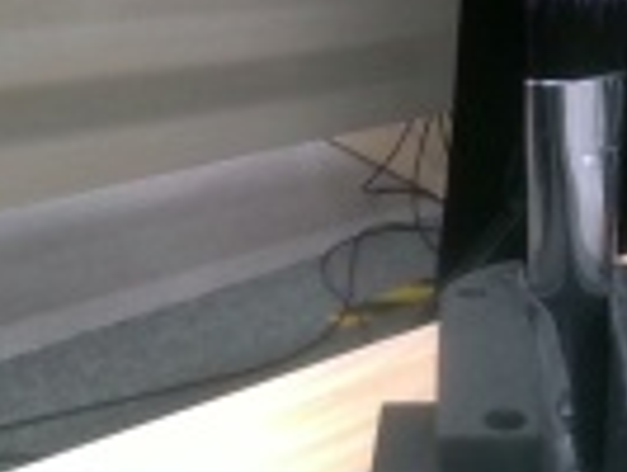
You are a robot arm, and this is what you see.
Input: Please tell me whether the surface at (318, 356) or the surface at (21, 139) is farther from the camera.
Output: surface at (318, 356)
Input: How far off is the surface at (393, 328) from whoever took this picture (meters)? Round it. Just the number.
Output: 1.8
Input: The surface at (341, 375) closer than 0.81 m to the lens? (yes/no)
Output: yes
